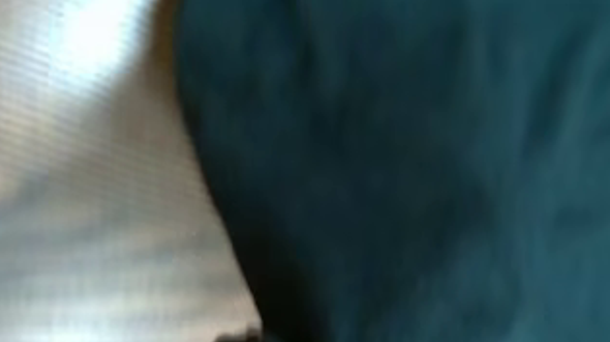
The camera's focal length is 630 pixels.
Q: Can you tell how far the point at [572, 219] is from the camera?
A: Looks like 314 millimetres.
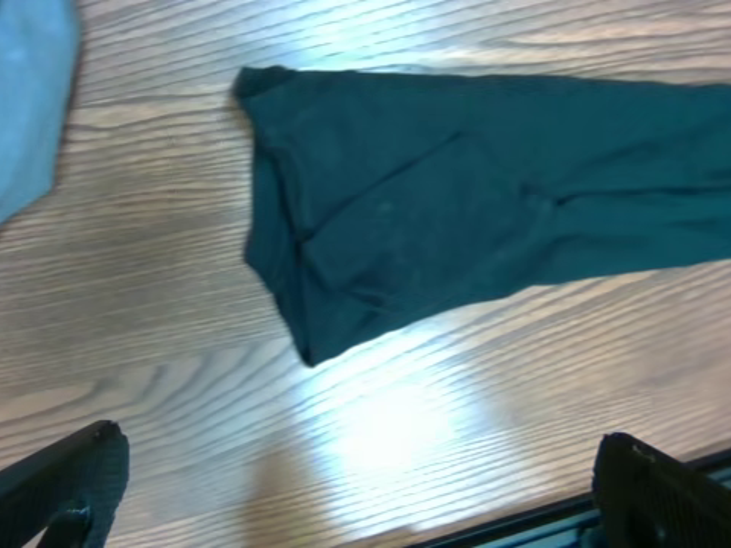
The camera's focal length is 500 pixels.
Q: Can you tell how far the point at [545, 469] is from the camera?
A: Looks like 412 millimetres.
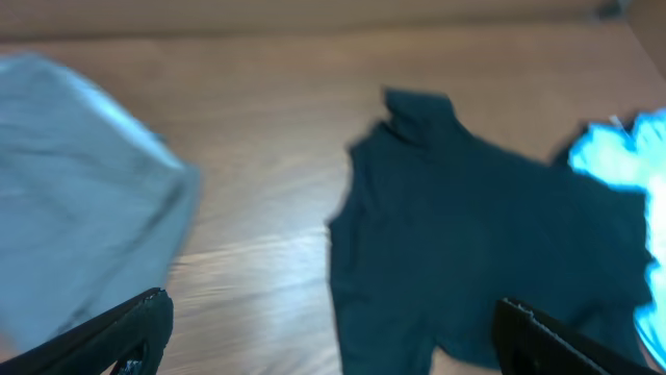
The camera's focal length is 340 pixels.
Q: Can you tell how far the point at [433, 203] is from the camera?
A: Looks like 564 millimetres.
